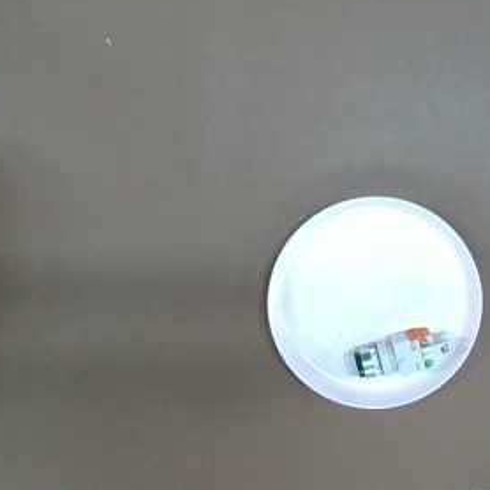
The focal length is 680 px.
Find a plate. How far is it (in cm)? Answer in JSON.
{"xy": [374, 267], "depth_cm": 59.8}
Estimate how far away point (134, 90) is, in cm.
58.6
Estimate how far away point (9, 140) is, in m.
0.591
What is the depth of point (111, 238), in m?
0.599
